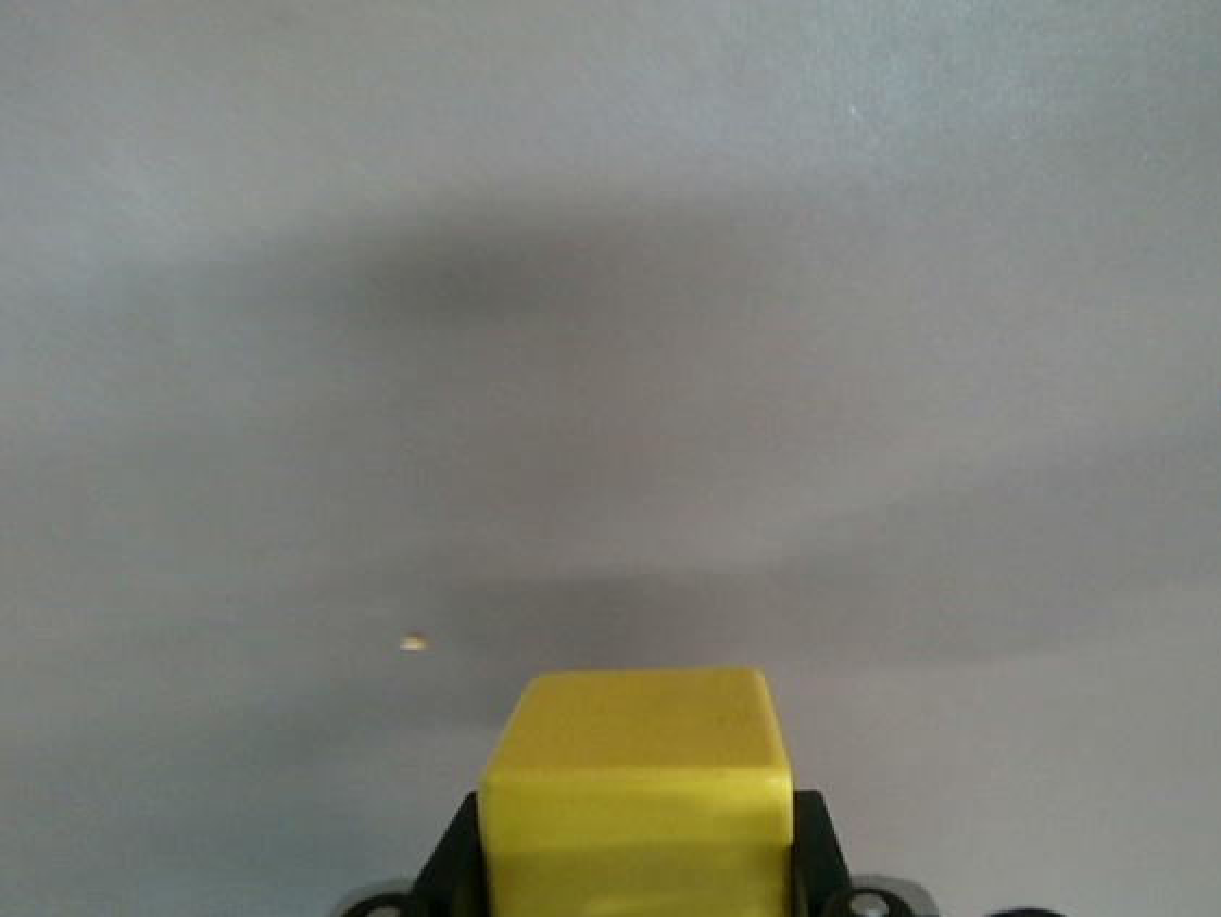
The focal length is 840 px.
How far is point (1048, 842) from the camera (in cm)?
28.8
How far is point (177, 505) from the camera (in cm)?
24.3
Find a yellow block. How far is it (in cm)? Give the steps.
Location: (635, 794)
Endpoints: (485, 856), (787, 856)
Span in pixels = 787 − 485 = 302 px
Actual span ≈ 4.6 cm
Distance = focal length × actual span / span in pixels = 840 × 4.6 / 302 = 12.8 cm
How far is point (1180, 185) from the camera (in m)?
0.204
